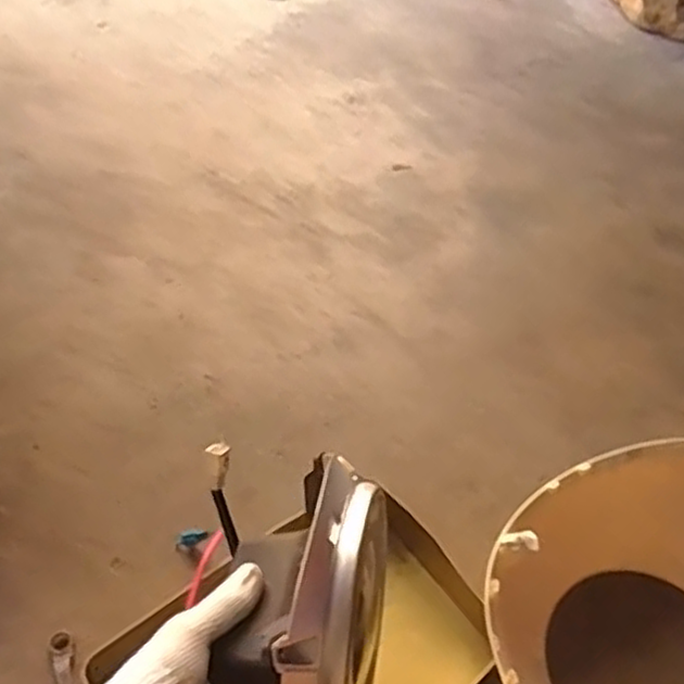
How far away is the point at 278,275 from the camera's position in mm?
1013

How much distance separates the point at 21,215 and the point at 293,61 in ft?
1.83

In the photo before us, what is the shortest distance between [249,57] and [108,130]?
0.977ft

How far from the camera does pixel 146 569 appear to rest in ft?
2.40

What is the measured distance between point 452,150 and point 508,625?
78.5cm

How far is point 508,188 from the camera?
1.16m

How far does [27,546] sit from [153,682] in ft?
1.22

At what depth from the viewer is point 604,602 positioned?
2.324 feet

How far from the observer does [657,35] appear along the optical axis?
1516 millimetres

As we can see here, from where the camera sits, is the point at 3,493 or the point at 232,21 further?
the point at 232,21

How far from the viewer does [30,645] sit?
68.5 cm

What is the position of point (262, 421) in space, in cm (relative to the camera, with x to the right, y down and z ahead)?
(-8.8, 8.9, 84.2)

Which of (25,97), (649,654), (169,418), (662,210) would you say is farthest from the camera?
(25,97)

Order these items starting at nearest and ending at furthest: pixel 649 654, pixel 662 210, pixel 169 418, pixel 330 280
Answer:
pixel 649 654
pixel 169 418
pixel 330 280
pixel 662 210

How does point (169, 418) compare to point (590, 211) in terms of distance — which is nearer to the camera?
point (169, 418)

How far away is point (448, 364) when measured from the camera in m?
0.90

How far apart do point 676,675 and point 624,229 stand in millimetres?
645

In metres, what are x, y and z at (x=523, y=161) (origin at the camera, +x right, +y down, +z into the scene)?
(0.289, -0.286, 1.209)

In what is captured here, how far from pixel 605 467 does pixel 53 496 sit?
0.55 m

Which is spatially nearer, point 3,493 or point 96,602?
point 96,602

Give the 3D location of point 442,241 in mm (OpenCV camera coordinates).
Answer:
(142, -140, 1071)

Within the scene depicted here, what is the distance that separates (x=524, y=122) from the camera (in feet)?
4.21

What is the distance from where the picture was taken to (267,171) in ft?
3.78
